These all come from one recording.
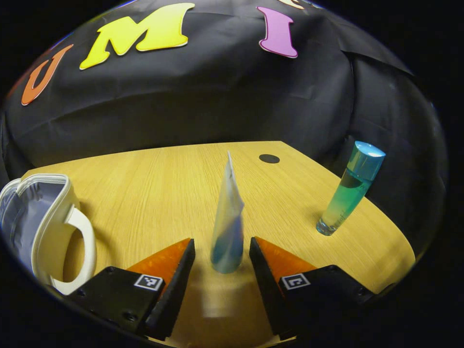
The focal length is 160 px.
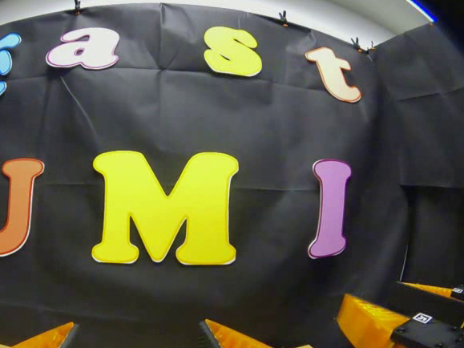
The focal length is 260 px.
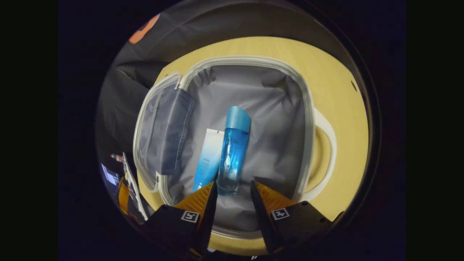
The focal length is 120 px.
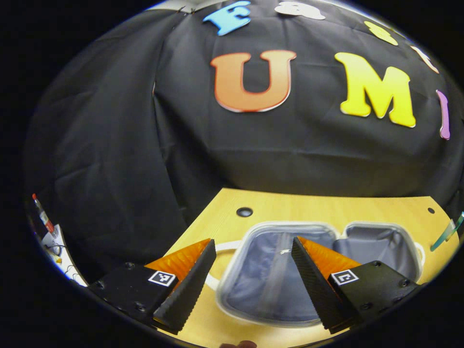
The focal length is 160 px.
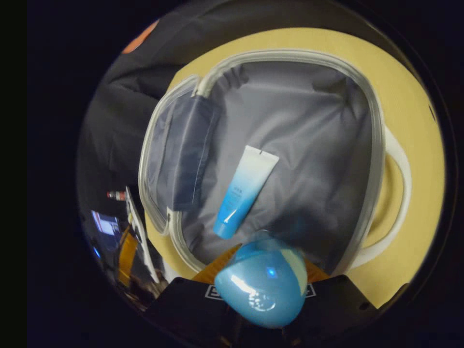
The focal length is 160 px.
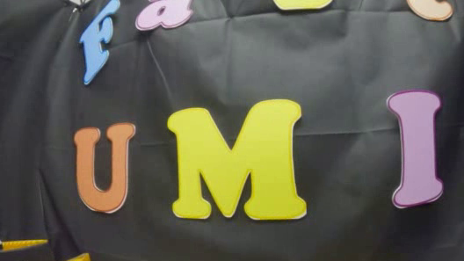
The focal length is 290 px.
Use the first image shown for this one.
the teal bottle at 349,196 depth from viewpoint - 13.2 centimeters
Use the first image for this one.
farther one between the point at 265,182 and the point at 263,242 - The point at 265,182
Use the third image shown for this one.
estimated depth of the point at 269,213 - 7.0 centimeters
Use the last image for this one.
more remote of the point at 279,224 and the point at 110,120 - The point at 110,120
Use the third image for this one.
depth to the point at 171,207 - 6.9 centimeters
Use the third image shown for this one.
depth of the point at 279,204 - 8.0 centimeters
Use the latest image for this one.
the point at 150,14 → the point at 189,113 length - 42.5 centimeters
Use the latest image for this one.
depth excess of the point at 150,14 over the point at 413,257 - 28.6 centimeters
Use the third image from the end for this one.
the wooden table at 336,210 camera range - 41.2 centimeters
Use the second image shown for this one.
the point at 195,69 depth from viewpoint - 67.3 centimeters
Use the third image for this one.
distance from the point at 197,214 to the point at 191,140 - 19.5 centimeters
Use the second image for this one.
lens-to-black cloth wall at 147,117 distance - 58.7 centimeters
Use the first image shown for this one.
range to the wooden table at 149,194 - 22.8 centimeters
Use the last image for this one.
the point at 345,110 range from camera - 66.5 centimeters
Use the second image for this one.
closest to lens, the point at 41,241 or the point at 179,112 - The point at 41,241
